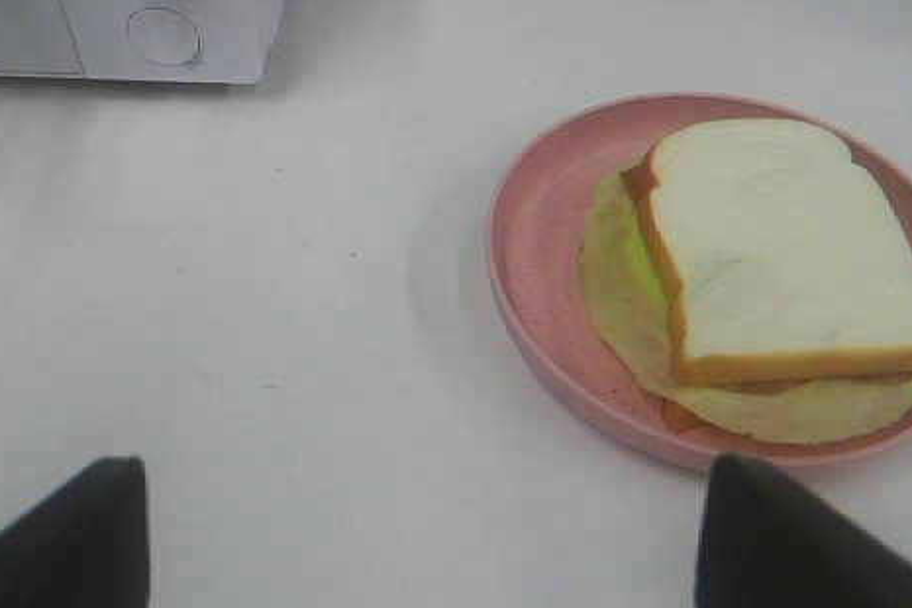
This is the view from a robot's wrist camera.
The sandwich — how wide is it in reality? I need it in cm. Leave out the unit. 13.0
For the salmon-pink round plate and the sandwich, which is farther from the camera? salmon-pink round plate
